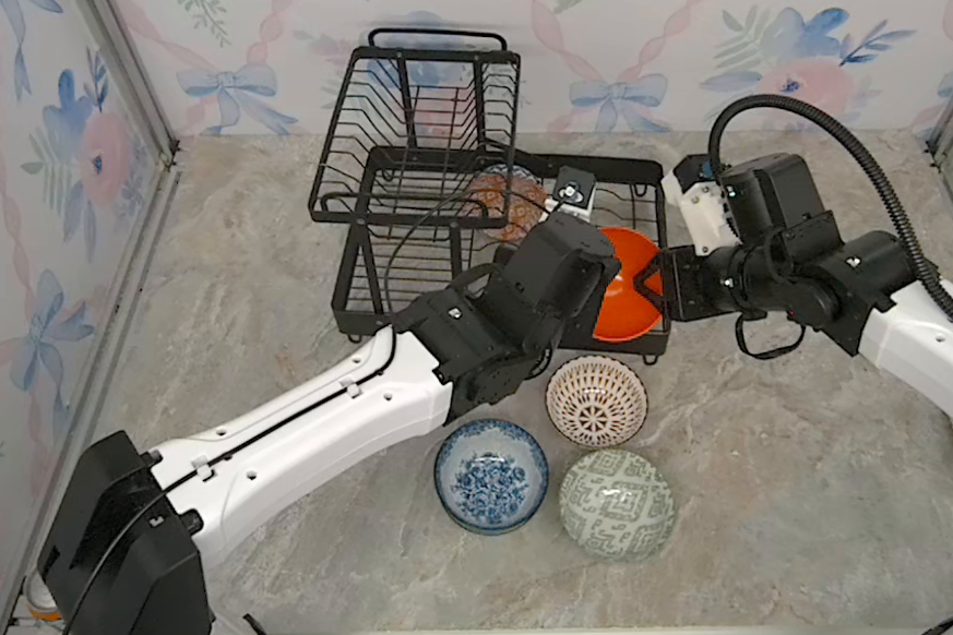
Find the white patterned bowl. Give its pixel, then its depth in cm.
(591, 400), 94.8 cm
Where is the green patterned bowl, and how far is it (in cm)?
(617, 505), 87.3 cm
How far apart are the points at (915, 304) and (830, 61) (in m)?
0.708
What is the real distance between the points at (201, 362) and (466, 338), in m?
0.571
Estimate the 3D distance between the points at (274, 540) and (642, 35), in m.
0.784
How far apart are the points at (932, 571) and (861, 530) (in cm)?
7.5
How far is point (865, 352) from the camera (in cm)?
56.7
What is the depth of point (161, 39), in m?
1.124
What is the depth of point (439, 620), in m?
0.813
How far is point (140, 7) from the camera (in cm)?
108.1
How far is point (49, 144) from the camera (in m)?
0.977
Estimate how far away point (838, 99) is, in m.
1.220
